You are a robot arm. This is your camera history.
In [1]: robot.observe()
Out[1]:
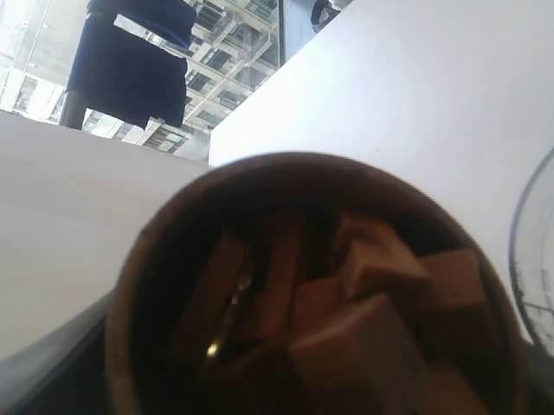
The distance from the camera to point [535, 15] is 0.293 m.
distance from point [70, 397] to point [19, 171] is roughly 0.507 m
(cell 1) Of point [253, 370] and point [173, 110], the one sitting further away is point [173, 110].
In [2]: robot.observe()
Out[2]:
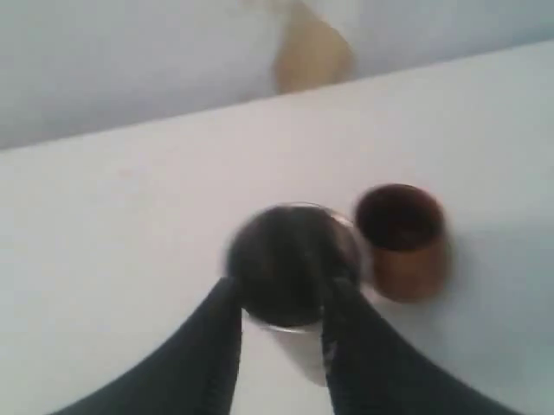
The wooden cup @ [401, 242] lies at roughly 0.382 m from the camera.
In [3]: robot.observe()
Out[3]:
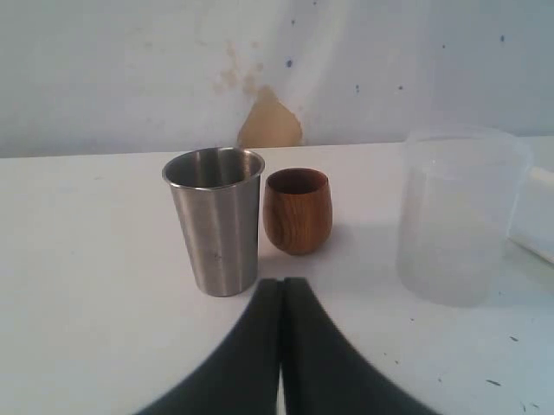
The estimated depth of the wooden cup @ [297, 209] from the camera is 0.429 m.
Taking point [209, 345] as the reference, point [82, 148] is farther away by 0.398 m.
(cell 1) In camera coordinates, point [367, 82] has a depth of 0.417 m.
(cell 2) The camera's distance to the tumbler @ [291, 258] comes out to 0.310 m.
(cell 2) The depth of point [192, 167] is 0.572 m.
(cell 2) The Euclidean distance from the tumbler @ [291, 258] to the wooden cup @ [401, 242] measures 0.124 m.
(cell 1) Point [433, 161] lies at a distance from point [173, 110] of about 0.904 m.
